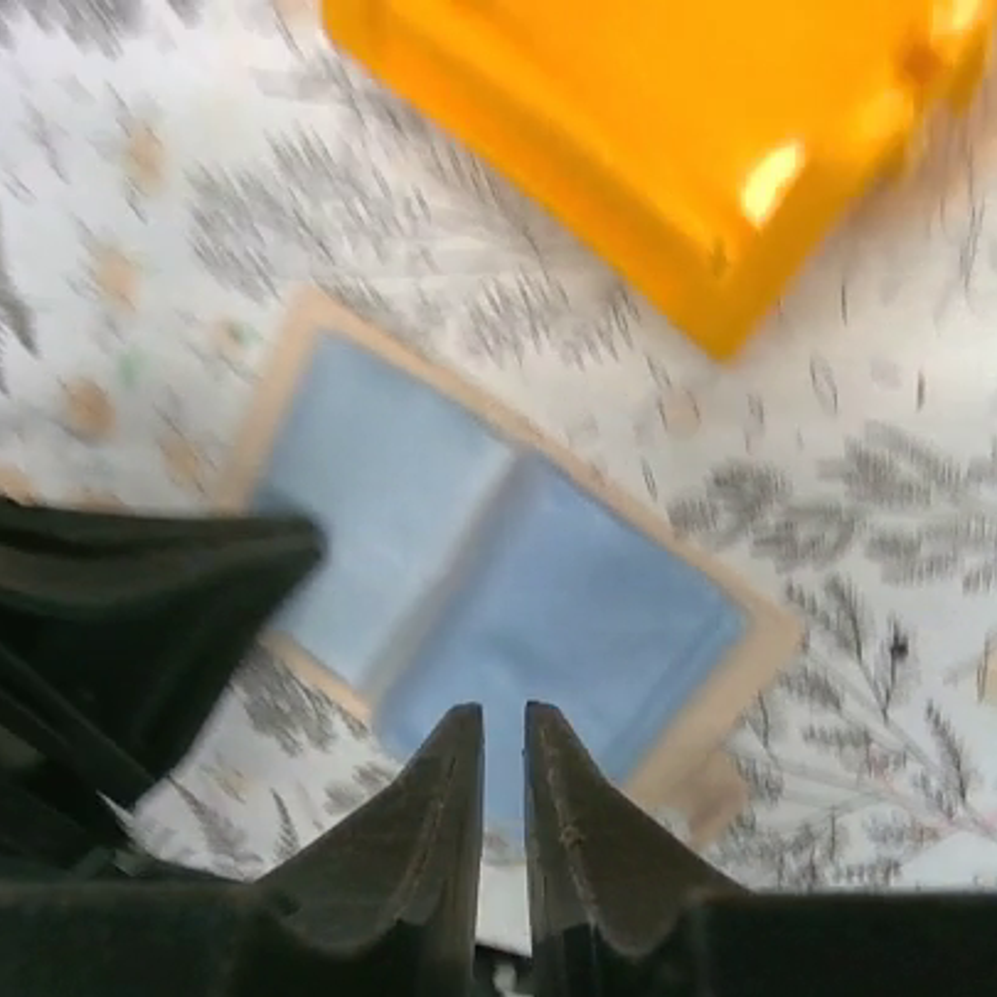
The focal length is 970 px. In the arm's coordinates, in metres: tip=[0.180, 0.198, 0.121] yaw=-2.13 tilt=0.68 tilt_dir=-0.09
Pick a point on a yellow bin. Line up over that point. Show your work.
Yellow bin: at (710, 136)
Where the gripper would land: (649, 572)
Gap right in the picture: about 0.009 m
Gap up in the picture: about 0.102 m
Picture right, in the arm's axes = (cos(yaw), sin(yaw)) = (cos(-2.13), sin(-2.13)) = (-0.531, -0.848)
Picture up, in the arm's axes = (-sin(yaw), cos(yaw)) = (0.848, -0.531)
Move = gap right * picture right + gap up * picture up = 0.009 * (-0.531, -0.848) + 0.102 * (0.848, -0.531) = (0.082, -0.062) m
New position = tip + move = (0.180, 0.198) + (0.082, -0.062) = (0.262, 0.136) m
Length of the move = sqrt(0.082^2 + (-0.062)^2) = 0.103 m
Lined up before moving (within 0.02 m)? 0.103 >= 0.02, so no
